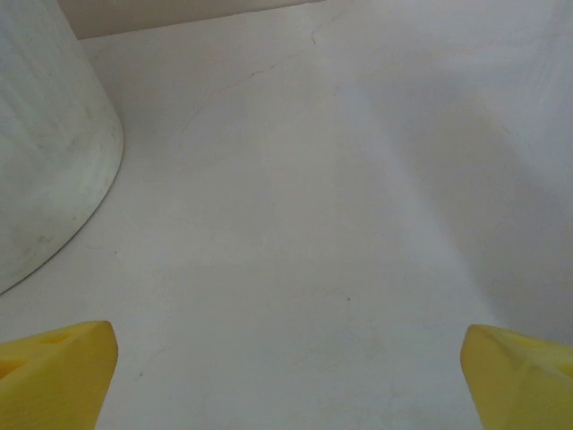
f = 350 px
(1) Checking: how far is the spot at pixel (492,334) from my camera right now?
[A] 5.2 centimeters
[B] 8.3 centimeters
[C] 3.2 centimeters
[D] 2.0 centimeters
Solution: B
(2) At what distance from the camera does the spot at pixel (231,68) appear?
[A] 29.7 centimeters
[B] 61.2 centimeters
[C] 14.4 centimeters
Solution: A
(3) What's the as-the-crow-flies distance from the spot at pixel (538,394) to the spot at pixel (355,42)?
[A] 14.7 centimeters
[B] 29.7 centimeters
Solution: B
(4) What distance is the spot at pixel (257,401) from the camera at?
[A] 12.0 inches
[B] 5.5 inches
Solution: B
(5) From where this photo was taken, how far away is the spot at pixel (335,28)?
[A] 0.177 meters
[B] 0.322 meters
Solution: B
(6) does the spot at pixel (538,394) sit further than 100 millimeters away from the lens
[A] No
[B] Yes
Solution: A
